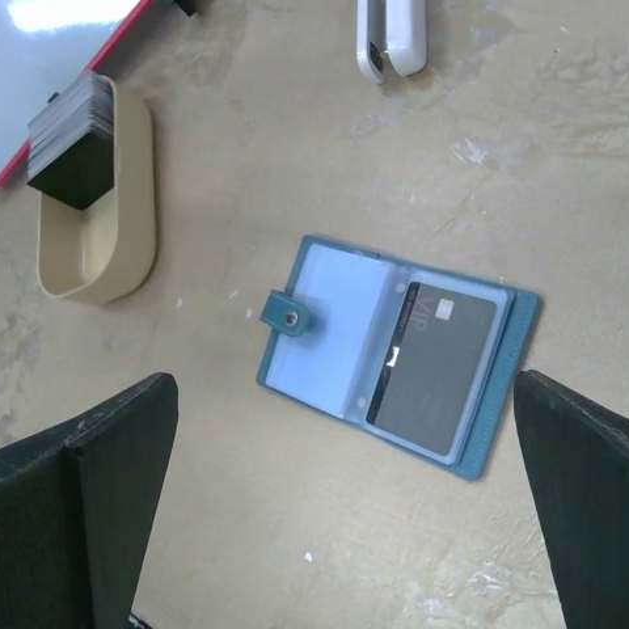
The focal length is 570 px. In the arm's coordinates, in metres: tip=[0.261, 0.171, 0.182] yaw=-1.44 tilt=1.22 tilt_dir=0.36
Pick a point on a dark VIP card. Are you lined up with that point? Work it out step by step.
Dark VIP card: pixel (444, 320)
Going straight down, the gripper lands at: (518, 426)
Offset right in the image ≈ -0.033 m
Offset up in the image ≈ 0.058 m
Image right, in the arm's axes = (cos(yaw), sin(yaw)) = (cos(-1.44), sin(-1.44)) = (0.130, -0.991)
Image up, in the arm's axes = (-sin(yaw), cos(yaw)) = (0.991, 0.130)
Move = offset right * image right + offset up * image up = -0.033 * (0.130, -0.991) + 0.058 * (0.991, 0.130) = (0.053, 0.040) m
Goal = tip + move = (0.261, 0.171) + (0.053, 0.040) = (0.314, 0.211) m
Length of the move = sqrt(0.053^2 + 0.040^2) = 0.066 m
Lined up (within 0.02 m)? 0.066 >= 0.02, so no
